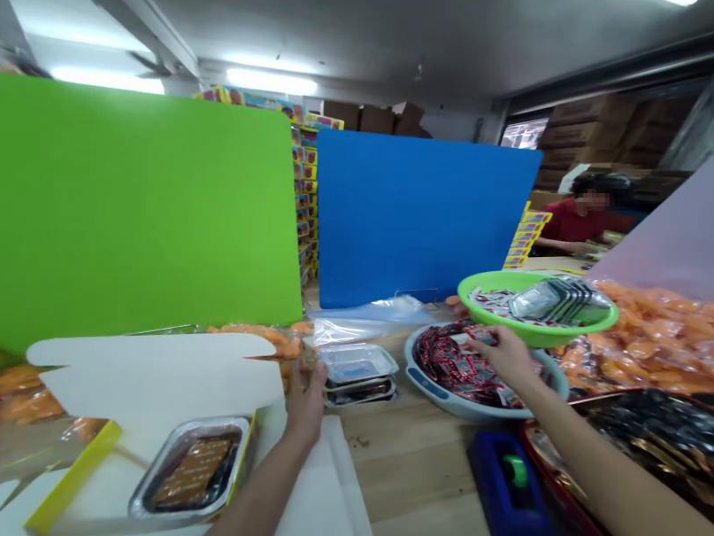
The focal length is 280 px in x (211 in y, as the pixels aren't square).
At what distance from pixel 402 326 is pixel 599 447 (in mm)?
536

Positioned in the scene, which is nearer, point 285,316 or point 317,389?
point 317,389

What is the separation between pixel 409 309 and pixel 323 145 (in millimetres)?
613

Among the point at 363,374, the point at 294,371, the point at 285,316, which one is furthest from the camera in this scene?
the point at 285,316

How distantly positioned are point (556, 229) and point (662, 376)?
1563 mm

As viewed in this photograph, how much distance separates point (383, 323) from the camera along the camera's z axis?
0.763m

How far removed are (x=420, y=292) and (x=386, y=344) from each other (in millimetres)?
274

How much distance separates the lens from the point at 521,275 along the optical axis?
0.767 metres

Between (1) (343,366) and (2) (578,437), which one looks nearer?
(2) (578,437)

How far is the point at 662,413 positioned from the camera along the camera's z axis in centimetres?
45.1

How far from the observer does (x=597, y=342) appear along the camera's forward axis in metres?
0.629

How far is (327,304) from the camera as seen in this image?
83.7cm

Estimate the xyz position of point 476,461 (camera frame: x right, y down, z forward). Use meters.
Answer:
(0.174, 0.374, 0.374)

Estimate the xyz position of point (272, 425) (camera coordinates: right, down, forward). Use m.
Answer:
(-0.126, 0.314, 0.401)

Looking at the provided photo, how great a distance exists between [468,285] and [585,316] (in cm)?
24.9

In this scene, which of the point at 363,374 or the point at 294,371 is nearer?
the point at 294,371

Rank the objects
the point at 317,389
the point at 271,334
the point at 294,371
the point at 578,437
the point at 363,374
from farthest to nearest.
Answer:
1. the point at 271,334
2. the point at 363,374
3. the point at 294,371
4. the point at 317,389
5. the point at 578,437

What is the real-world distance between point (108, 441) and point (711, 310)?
4.237 ft

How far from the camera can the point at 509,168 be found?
723 millimetres

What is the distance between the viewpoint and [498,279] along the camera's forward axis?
74.3 cm

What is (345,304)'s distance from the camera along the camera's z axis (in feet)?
2.747

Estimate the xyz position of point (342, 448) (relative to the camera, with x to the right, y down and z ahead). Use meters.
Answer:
(-0.022, 0.362, 0.396)

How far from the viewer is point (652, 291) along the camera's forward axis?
2.332 feet
